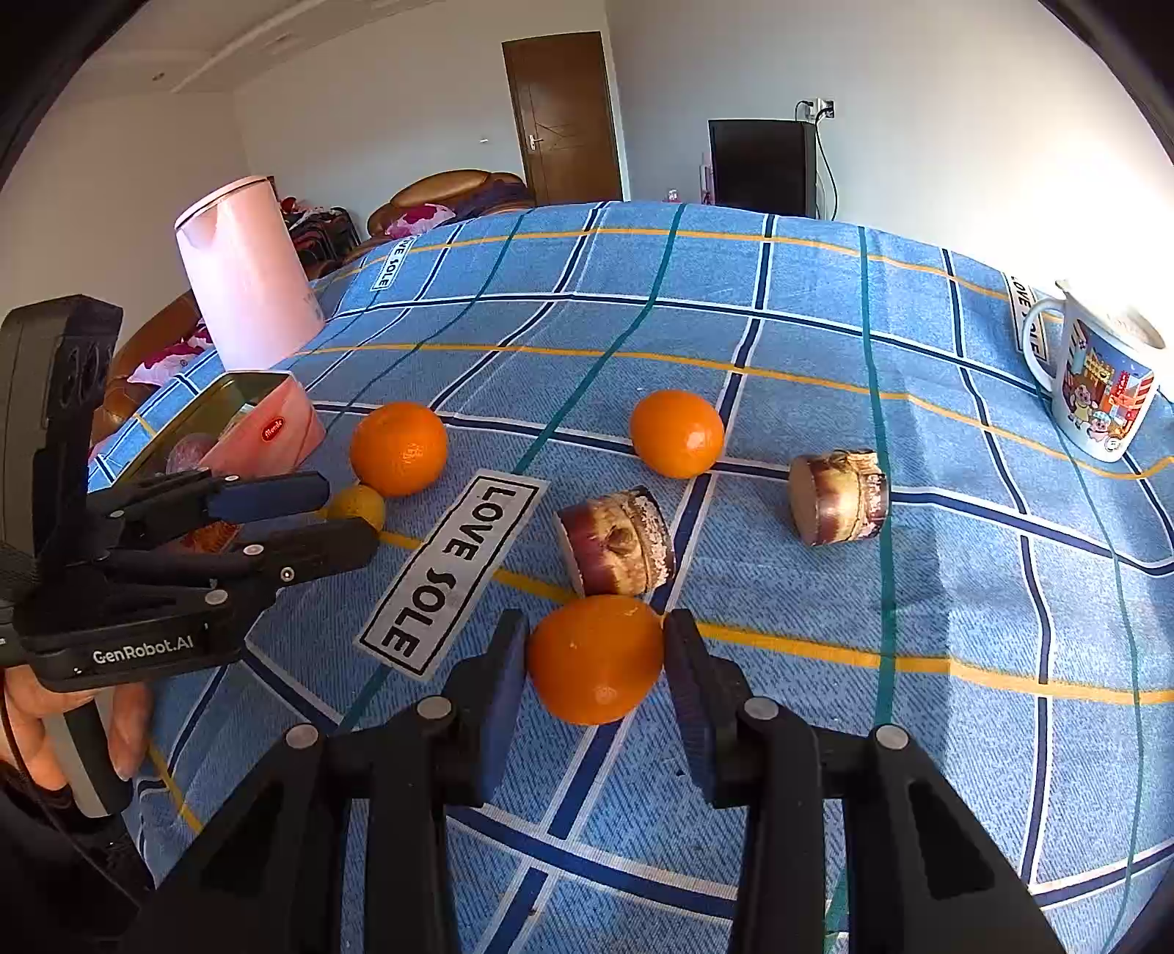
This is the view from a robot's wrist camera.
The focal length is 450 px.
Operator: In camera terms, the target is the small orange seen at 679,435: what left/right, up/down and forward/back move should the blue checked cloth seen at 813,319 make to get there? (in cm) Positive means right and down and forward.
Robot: [-12.0, +10.2, -9.8]
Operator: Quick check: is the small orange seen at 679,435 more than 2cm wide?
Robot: yes
